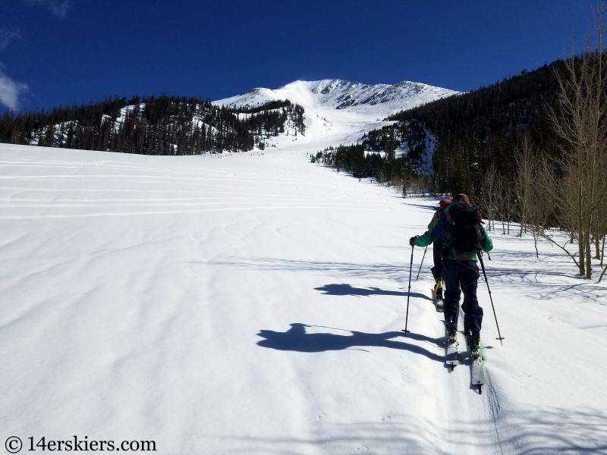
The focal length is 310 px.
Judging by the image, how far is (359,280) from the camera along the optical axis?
621cm

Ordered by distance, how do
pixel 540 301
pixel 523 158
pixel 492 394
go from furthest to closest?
1. pixel 523 158
2. pixel 540 301
3. pixel 492 394

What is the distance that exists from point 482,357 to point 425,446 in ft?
5.22

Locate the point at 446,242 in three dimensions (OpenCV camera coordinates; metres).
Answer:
(1.72, 0.18, 3.68)

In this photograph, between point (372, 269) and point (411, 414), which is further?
point (372, 269)

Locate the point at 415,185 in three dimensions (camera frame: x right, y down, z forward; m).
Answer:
(26.18, -9.85, 71.56)

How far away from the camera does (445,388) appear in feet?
9.82

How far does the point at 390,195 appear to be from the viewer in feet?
159

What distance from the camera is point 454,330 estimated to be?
3674mm

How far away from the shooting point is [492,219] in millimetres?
26766

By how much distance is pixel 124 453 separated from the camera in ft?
6.90

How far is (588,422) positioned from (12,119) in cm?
11005

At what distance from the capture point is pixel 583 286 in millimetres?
7211

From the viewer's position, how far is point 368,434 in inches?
90.7

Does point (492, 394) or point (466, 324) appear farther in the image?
point (466, 324)

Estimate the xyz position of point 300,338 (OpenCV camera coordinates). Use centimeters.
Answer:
(-3, 135, 370)

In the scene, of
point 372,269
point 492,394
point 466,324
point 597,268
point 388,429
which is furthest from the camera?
point 597,268

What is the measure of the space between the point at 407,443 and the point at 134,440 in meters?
1.97

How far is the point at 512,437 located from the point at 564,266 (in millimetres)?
10010

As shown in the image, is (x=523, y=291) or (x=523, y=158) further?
(x=523, y=158)

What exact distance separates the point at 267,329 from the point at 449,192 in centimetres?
5919

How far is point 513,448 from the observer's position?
228cm

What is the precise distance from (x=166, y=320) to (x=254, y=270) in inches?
97.9
